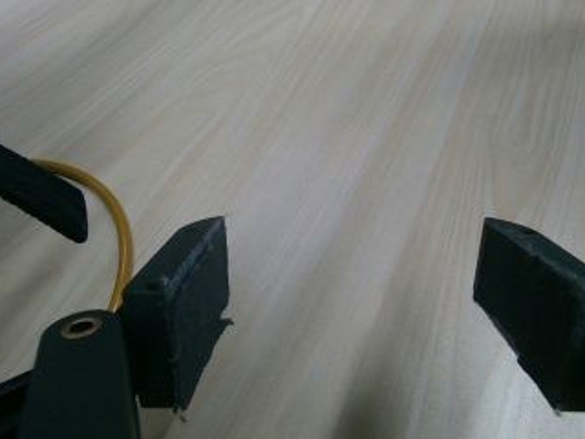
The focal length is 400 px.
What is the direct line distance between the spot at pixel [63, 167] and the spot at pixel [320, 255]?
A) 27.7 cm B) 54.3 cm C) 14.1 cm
C) 14.1 cm

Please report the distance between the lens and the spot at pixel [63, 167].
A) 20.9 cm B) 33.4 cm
A) 20.9 cm

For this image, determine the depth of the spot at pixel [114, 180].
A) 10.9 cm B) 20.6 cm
B) 20.6 cm

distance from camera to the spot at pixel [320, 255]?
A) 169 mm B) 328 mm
A) 169 mm

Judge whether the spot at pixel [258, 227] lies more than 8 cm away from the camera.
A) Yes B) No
A) Yes

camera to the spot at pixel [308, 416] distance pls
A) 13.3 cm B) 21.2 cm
A) 13.3 cm

